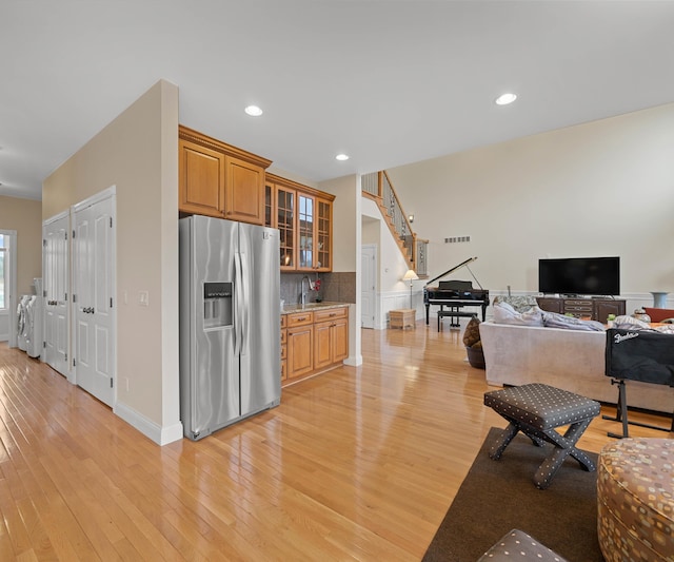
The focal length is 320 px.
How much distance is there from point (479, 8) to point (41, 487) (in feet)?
12.7

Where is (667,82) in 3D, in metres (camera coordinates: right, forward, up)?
(2.53, 2.47, 1.52)

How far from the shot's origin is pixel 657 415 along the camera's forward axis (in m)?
2.97

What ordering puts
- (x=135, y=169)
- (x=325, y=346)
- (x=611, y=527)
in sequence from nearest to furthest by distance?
(x=611, y=527), (x=135, y=169), (x=325, y=346)

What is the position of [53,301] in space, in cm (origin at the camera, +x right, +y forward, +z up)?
(-402, 455, -28)

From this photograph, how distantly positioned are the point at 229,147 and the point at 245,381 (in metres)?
2.23

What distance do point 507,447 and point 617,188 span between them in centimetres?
780

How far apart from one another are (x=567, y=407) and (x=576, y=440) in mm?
299

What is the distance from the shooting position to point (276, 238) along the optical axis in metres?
3.31

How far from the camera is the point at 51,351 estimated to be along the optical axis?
4.71 metres

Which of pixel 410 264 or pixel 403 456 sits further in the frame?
pixel 410 264

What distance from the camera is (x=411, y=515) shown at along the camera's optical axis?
5.78ft

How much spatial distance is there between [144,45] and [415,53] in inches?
69.7

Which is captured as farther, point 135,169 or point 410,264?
point 410,264

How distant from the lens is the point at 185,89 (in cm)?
256

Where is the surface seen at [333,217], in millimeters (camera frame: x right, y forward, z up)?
(-58, 5039, 990)

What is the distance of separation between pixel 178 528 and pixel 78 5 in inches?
113

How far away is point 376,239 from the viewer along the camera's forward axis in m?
7.86

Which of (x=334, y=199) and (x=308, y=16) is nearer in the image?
(x=308, y=16)

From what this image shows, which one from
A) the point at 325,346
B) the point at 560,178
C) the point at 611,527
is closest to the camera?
the point at 611,527

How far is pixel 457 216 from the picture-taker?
9.46 m

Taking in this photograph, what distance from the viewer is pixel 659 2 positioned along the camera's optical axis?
175cm

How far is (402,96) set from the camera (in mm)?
2664
